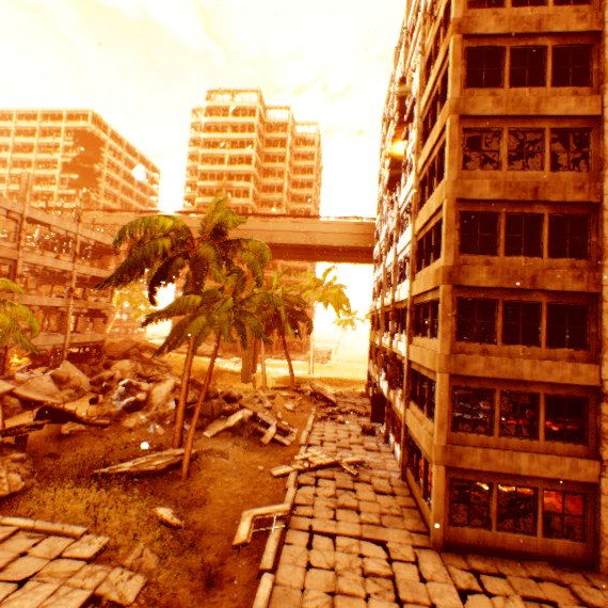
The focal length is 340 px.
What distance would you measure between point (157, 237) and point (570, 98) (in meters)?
16.5

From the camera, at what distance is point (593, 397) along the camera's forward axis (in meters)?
11.2

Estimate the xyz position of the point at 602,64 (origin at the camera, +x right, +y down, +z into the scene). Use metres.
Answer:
(10.11, -8.14, 11.61)

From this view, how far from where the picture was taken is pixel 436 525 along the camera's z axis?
11304mm

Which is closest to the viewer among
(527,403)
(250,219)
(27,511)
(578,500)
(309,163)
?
(27,511)

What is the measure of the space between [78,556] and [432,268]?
14.1 m

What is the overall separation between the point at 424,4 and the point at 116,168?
227 ft

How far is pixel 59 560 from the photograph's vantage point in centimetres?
844

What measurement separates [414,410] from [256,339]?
113 feet

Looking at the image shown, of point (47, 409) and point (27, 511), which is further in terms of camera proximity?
point (47, 409)

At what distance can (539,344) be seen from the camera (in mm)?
11489

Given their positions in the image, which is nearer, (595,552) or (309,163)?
(595,552)

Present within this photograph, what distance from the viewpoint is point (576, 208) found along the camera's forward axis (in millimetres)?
11571

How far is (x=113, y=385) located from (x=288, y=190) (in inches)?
2035

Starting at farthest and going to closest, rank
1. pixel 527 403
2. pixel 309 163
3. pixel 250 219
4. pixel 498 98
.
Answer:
pixel 309 163, pixel 250 219, pixel 527 403, pixel 498 98

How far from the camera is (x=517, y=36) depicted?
39.7 feet

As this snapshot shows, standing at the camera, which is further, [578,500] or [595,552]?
[578,500]

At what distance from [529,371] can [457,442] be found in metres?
3.31

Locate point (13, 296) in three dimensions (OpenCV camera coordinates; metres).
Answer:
(-19.94, -0.57, 23.14)

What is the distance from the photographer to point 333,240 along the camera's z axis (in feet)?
133

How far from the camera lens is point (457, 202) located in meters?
12.0

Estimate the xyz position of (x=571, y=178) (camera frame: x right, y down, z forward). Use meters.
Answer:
(9.06, -4.26, 11.64)

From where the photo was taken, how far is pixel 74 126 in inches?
2405
